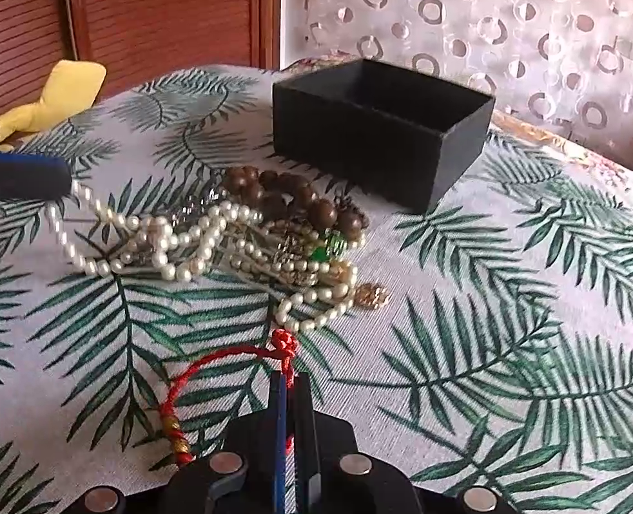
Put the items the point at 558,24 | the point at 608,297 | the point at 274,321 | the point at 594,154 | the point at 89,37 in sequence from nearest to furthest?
the point at 274,321 < the point at 608,297 < the point at 89,37 < the point at 594,154 < the point at 558,24

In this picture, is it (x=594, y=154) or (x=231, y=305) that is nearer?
(x=231, y=305)

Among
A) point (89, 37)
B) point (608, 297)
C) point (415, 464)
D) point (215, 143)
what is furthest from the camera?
point (89, 37)

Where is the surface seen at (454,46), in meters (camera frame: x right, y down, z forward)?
(0.737, -1.117, 1.800)

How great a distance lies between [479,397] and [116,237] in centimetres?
21.6

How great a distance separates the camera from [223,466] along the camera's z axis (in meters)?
0.07

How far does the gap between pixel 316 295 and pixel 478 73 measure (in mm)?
2096

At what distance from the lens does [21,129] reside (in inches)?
20.46

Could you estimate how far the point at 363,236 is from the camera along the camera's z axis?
0.730ft

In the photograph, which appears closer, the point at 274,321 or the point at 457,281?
the point at 274,321

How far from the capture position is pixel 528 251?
0.23 meters

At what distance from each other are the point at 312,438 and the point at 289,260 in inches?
4.66

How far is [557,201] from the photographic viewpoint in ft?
0.93

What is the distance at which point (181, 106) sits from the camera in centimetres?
38.4

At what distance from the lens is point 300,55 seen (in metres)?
2.27

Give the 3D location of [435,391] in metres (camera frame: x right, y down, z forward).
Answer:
(0.051, 0.056, 0.156)

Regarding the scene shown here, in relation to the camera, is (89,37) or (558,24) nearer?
(89,37)

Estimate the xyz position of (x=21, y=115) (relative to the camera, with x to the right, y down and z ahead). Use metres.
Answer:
(-0.485, -0.251, 0.499)

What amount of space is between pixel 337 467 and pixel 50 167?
0.545 ft

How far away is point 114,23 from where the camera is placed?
0.80m

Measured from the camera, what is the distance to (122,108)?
1.279ft

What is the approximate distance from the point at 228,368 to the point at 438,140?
0.538 feet
